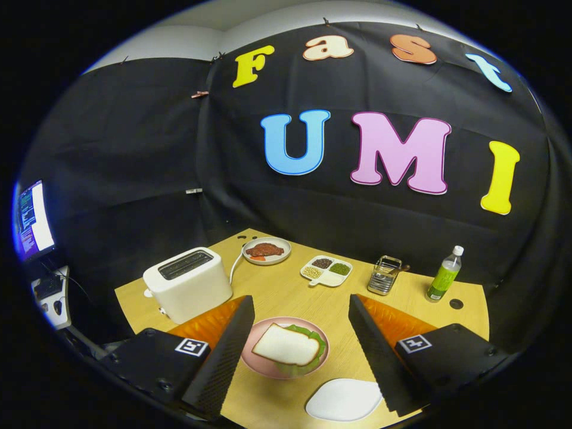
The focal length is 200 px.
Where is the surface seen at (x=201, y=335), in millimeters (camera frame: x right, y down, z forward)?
(-49, 75, 80)

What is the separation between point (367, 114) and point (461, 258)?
2.299ft

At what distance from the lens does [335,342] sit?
13.58 inches

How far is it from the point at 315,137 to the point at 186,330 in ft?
2.496

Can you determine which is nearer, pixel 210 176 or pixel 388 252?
pixel 388 252

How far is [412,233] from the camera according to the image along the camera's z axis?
0.595 m

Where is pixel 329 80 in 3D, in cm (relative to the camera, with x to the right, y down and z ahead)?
(15.1, -60.2, 56.9)

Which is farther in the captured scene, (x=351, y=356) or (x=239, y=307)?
(x=351, y=356)

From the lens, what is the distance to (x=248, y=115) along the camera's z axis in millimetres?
850

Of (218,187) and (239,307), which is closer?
(239,307)

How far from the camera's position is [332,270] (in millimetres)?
626

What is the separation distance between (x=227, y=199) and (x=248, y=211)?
0.162 m

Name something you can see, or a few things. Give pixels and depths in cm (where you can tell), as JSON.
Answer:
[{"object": "bare white tray", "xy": [344, 398]}, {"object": "green bottle", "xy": [444, 274], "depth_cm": 36.8}, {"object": "white bread slice", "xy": [286, 345], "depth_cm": 32.6}, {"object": "white toaster", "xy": [187, 283], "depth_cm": 38.4}, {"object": "pink plate", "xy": [265, 364], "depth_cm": 28.0}, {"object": "lit monitor", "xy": [34, 219]}]

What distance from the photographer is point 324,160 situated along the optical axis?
71.0cm

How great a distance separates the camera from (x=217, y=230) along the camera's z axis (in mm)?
1166

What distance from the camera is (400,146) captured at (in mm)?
526

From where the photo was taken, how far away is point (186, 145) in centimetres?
98.3

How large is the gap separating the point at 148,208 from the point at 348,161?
3.201 feet
